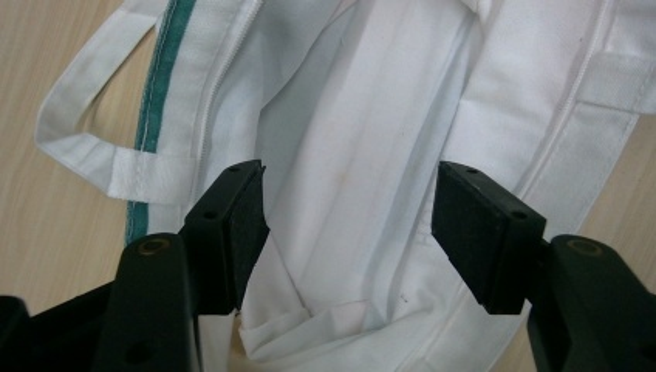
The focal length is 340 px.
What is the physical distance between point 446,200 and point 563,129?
11.2 centimetres

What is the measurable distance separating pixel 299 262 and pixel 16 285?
23.7cm

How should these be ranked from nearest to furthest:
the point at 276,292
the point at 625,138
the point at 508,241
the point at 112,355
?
the point at 112,355 → the point at 508,241 → the point at 625,138 → the point at 276,292

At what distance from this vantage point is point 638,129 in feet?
0.622

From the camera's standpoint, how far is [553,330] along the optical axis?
67mm

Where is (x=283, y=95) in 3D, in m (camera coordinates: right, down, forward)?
(-0.029, -0.061, 0.225)

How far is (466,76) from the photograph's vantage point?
0.620 feet

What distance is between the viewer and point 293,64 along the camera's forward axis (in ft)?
0.631

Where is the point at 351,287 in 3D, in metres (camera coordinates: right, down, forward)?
(0.016, 0.065, 0.217)

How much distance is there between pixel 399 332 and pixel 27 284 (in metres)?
0.292

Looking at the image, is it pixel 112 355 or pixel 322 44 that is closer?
pixel 112 355

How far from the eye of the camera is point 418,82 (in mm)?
207

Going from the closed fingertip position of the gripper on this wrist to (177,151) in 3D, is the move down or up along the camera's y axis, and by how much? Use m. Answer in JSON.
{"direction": "up", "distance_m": 0.025}

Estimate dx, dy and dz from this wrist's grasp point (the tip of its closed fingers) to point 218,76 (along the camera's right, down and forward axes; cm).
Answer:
(-6.4, -6.2, 5.4)

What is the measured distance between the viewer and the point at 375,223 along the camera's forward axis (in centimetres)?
21.5

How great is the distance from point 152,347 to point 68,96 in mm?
266

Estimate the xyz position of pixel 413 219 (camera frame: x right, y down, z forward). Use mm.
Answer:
(49, 19, 193)

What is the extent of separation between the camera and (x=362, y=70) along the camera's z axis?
214 mm

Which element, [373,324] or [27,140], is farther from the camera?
[27,140]

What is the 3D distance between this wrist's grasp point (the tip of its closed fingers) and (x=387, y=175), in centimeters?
10.4

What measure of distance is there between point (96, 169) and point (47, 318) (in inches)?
5.50

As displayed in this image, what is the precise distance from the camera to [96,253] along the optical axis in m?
0.255

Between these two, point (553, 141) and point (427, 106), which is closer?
point (553, 141)

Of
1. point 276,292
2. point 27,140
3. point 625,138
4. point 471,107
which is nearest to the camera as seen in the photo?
point 625,138

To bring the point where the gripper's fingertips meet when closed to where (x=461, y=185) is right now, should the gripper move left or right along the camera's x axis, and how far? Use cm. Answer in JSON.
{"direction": "right", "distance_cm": 2.8}

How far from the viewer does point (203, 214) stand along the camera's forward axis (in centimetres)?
7.8

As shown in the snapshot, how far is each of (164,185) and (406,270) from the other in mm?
135
